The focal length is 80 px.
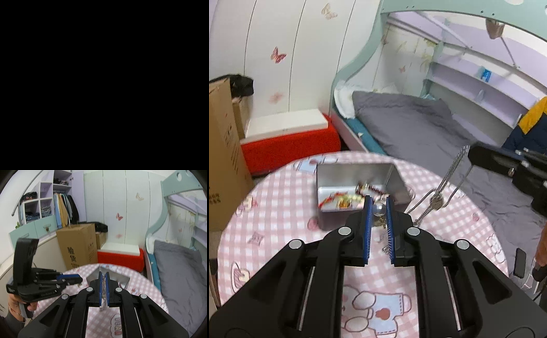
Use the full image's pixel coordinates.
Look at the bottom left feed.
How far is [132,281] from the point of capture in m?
0.33

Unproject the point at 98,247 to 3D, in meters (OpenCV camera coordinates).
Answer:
(-0.076, -0.110, 1.264)

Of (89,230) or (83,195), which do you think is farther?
(83,195)

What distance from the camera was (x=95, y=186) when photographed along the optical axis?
1026mm

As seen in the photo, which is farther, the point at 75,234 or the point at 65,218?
the point at 65,218

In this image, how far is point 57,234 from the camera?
904 millimetres

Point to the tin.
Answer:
[90, 278]

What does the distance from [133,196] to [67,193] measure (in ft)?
4.06

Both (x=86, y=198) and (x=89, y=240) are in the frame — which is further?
(x=86, y=198)

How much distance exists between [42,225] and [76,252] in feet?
1.95

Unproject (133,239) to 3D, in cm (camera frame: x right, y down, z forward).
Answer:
(54.5, -26.9, 133.7)

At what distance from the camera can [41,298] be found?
0.08m

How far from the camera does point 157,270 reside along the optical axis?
71.8cm

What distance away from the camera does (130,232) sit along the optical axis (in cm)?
130.0

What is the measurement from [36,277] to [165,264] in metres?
1.00

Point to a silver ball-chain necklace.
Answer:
(103,294)

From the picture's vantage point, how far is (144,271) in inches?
48.96

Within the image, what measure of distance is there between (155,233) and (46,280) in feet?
4.87

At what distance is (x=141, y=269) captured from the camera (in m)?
1.19
